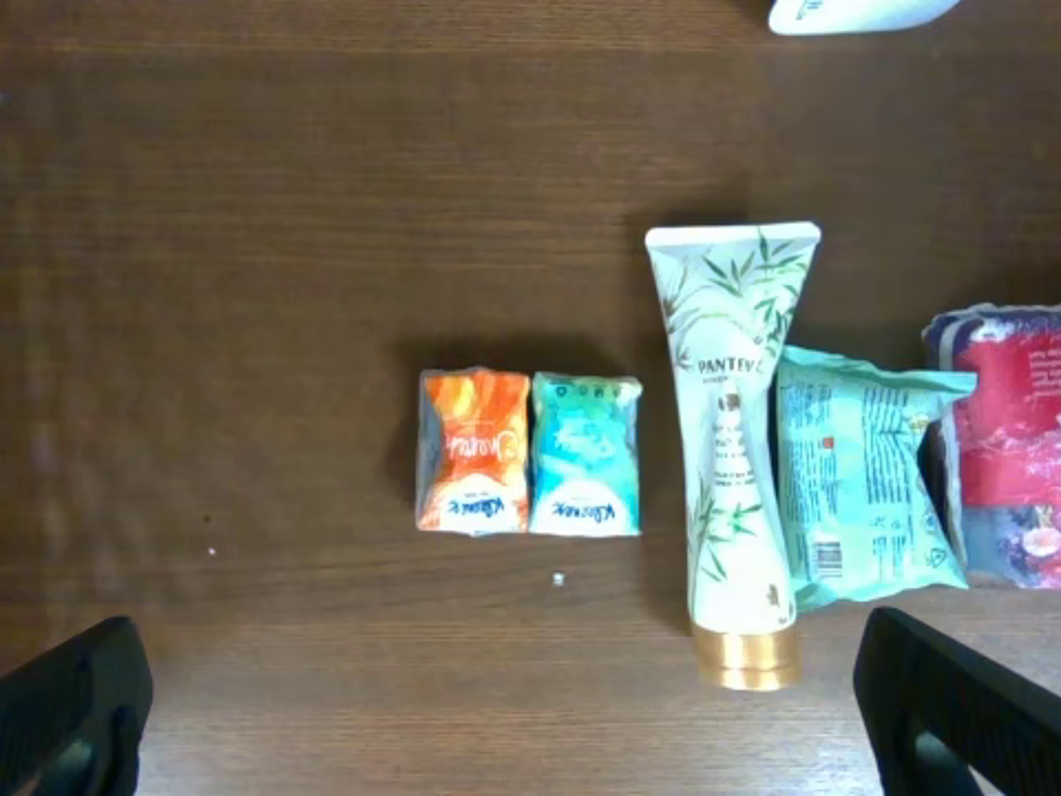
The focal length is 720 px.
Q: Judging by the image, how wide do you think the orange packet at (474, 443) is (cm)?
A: about 5 cm
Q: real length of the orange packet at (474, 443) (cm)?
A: about 8 cm
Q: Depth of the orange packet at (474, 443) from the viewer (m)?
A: about 0.33 m
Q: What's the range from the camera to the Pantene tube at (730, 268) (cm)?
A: about 32 cm
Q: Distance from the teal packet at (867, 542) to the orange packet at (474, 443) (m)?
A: about 0.19 m
